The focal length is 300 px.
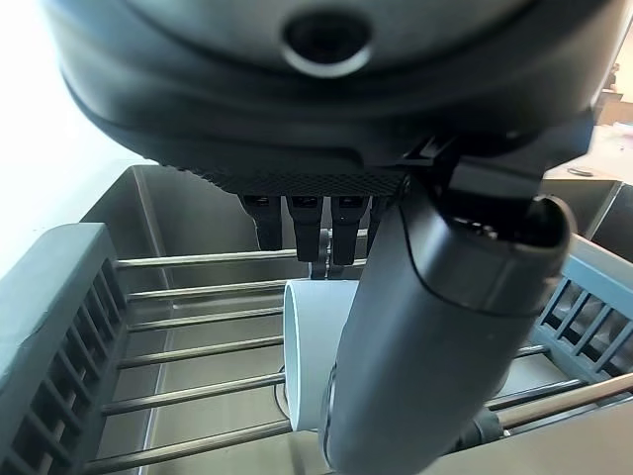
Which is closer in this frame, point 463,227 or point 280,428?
point 463,227

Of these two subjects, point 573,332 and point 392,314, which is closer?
point 392,314

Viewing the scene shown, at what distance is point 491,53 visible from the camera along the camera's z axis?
0.045m

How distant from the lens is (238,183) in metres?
0.092

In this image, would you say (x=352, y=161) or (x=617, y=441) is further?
(x=617, y=441)

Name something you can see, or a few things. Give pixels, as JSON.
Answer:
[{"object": "cup", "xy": [306, 345]}]

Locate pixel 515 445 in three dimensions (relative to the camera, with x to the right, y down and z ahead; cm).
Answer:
(6.8, 7.3, 11.2)

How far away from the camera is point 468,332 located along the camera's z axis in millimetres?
70

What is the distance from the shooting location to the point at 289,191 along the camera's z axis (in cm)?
9.9

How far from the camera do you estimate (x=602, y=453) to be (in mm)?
111

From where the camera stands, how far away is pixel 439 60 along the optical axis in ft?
0.152

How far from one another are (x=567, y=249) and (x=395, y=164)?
0.041 metres

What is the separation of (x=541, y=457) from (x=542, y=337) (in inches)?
8.17

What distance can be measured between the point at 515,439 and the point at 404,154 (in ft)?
0.386

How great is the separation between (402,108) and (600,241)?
63.1 centimetres

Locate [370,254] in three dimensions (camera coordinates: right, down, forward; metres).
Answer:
(0.011, 0.001, 0.089)

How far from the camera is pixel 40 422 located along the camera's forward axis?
134mm

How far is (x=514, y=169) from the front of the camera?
0.063 m
